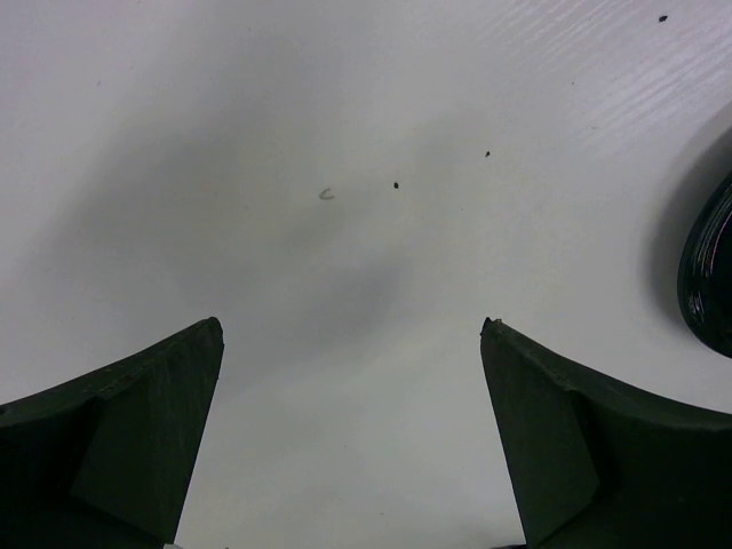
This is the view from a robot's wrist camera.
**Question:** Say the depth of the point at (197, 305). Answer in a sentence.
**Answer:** It's 23.8cm away.

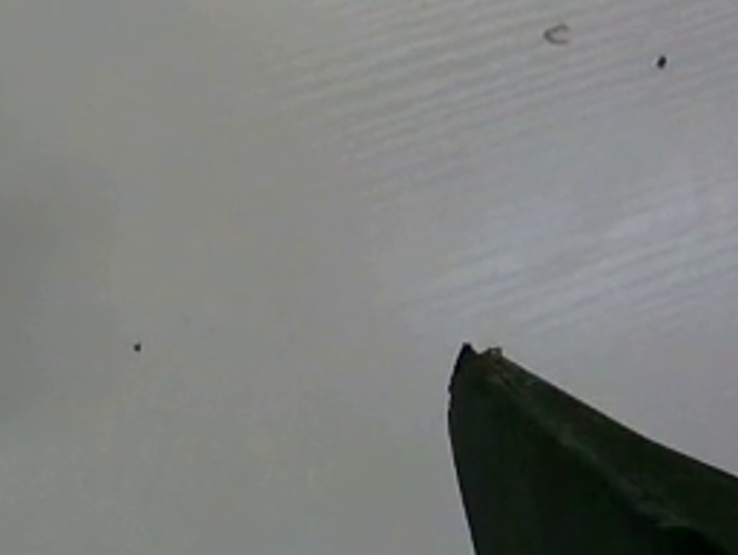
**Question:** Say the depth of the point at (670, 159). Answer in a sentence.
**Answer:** It's 32.7cm away.

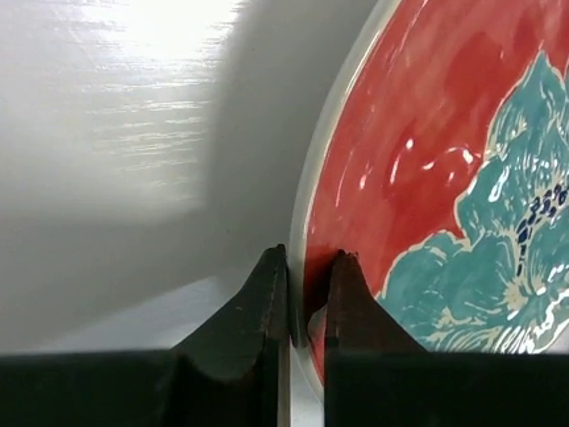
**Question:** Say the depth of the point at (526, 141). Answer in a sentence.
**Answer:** It's 18.4cm away.

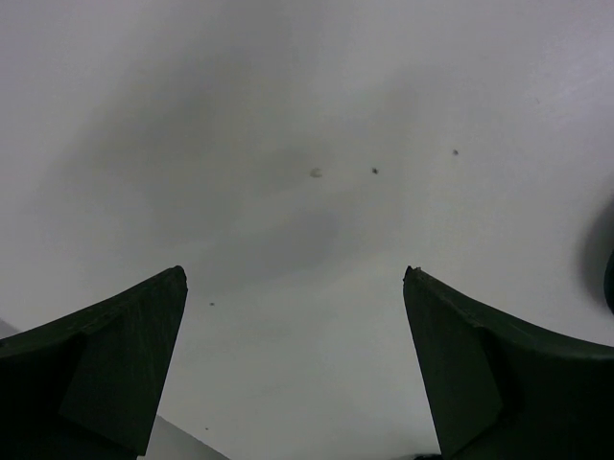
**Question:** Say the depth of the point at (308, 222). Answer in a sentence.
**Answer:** It's 22.9cm away.

